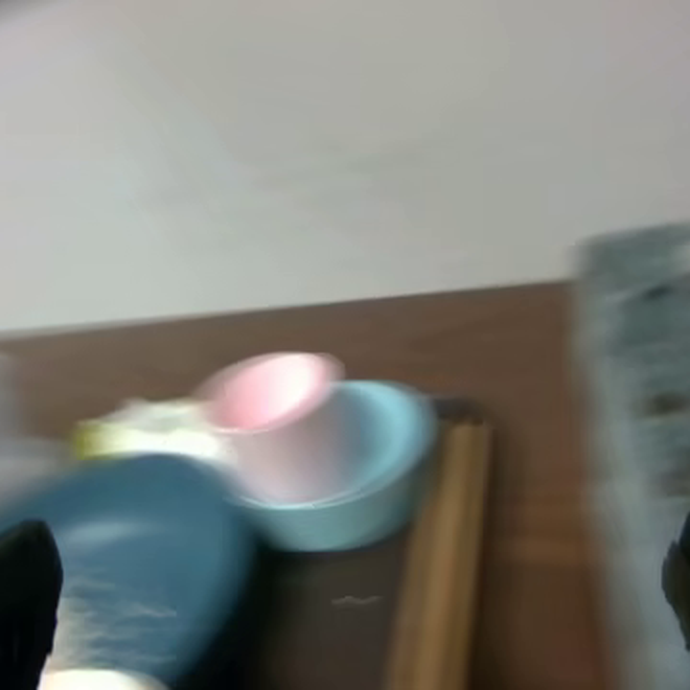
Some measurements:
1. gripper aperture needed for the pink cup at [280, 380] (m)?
Just about 0.068 m.
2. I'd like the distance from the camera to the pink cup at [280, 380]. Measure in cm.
Maybe 36.8 cm.
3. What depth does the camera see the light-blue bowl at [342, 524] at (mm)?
The camera is 335 mm from the light-blue bowl at [342, 524].
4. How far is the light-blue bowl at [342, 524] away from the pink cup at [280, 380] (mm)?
They're about 90 mm apart.
